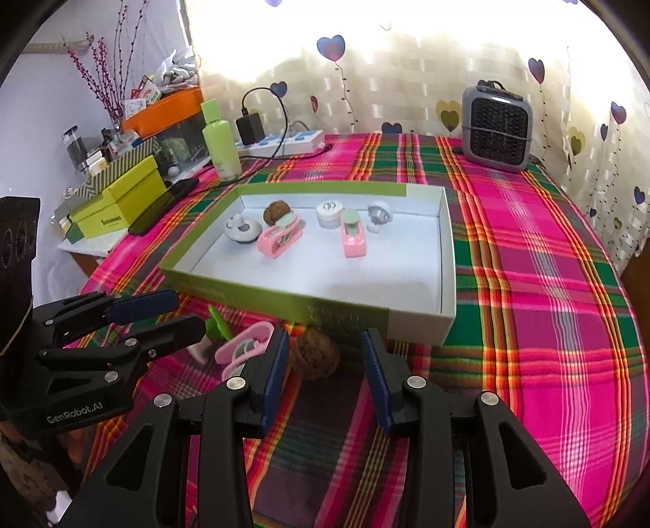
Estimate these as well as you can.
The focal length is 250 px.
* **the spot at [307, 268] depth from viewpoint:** 21.3 cm
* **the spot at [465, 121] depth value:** 28.3 cm
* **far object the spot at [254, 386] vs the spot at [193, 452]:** the spot at [193, 452]
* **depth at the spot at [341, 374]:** 14.5 cm
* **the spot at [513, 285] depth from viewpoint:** 16.0 cm
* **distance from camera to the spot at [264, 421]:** 6.6 cm
